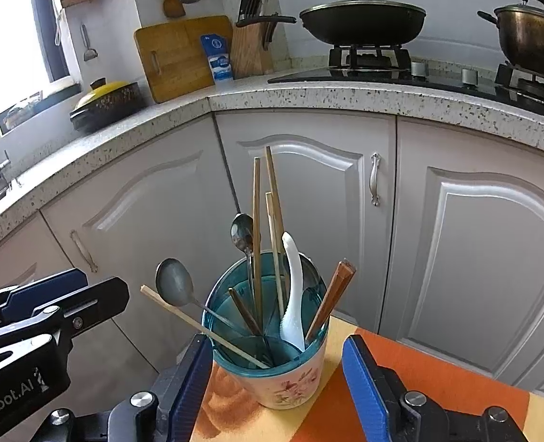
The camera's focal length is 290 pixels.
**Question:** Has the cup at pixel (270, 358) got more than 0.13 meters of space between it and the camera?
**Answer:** yes

